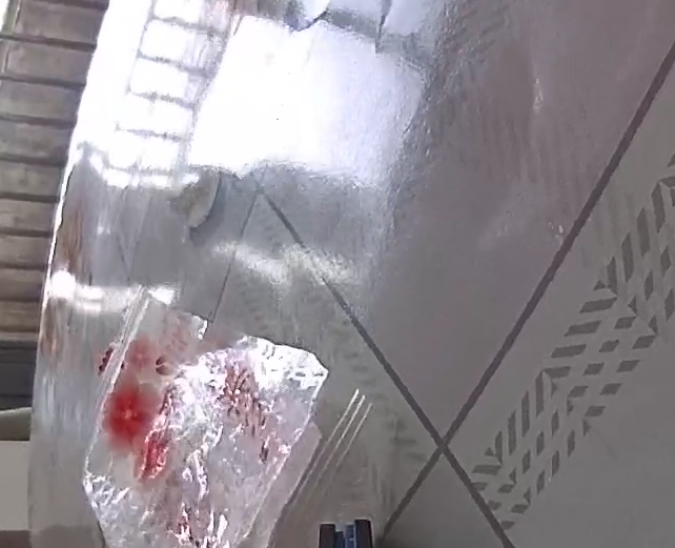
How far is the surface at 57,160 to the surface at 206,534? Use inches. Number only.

92.8

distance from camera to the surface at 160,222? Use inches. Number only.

10.1

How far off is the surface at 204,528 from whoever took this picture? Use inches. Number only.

7.1

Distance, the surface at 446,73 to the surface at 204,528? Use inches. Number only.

5.7

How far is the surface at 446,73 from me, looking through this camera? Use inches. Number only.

4.6

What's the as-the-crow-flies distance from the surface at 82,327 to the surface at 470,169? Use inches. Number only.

13.0

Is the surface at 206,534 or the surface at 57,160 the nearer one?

surface at 206,534

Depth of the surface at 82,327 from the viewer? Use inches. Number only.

15.0

